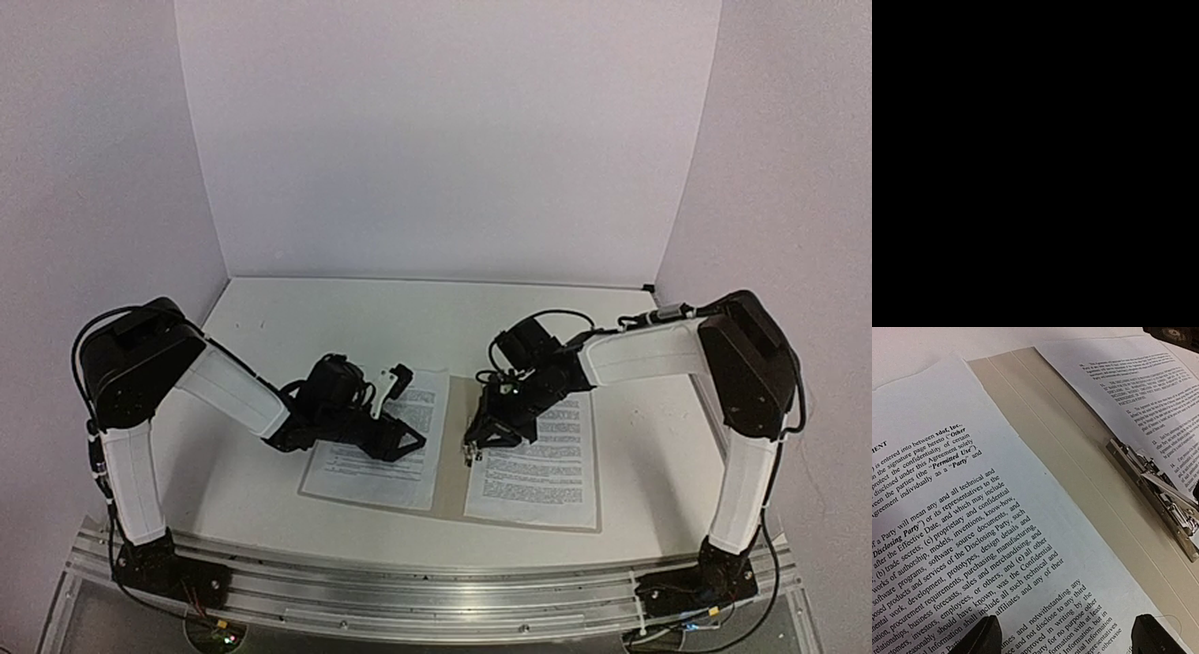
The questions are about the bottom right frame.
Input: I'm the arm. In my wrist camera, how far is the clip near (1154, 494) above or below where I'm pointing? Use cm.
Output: 2.3 centimeters up
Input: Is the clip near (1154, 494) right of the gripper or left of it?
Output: Right
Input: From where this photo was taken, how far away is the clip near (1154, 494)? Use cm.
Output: 15.9 centimeters
